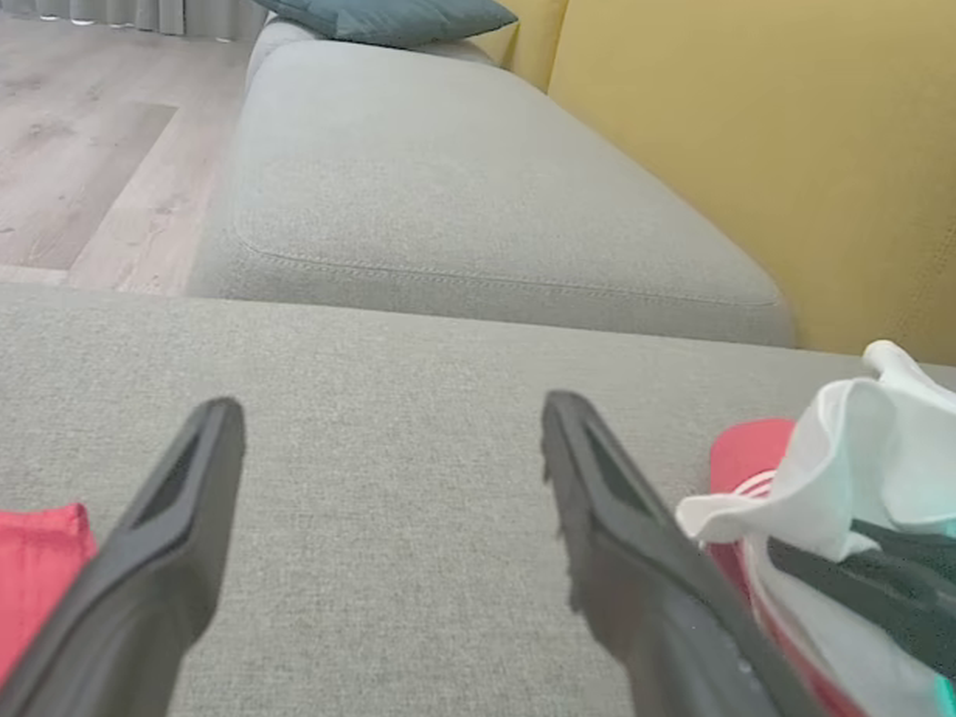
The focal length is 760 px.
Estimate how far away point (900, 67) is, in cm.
66.0
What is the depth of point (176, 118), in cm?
217.7
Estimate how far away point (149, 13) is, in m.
3.40
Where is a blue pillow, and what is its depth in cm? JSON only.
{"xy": [370, 3], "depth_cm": 158.9}
